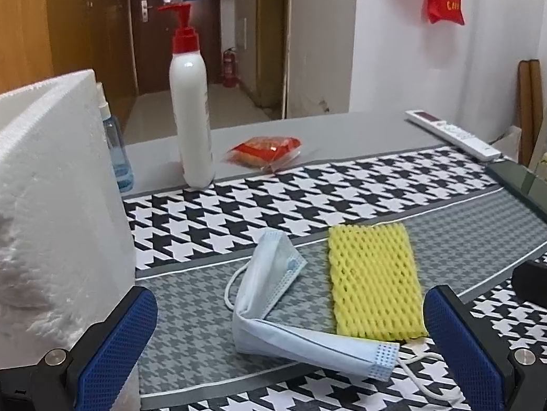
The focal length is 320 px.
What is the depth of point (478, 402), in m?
0.06
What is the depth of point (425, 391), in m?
0.16
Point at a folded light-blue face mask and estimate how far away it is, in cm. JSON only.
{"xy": [254, 334], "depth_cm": 15.7}
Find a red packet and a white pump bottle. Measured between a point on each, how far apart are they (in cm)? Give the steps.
Red packet: pixel (266, 150), depth ≈ 38.6 cm
White pump bottle: pixel (191, 102), depth ≈ 30.2 cm
Gap across the image ≈ 8.0 cm
Depth gap = 38.6 − 30.2 = 8.4 cm
Straight-line distance = √(gap across the image² + depth gap²) = √(8.0² + 8.4²) = 11.6 cm
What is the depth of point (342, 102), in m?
1.48
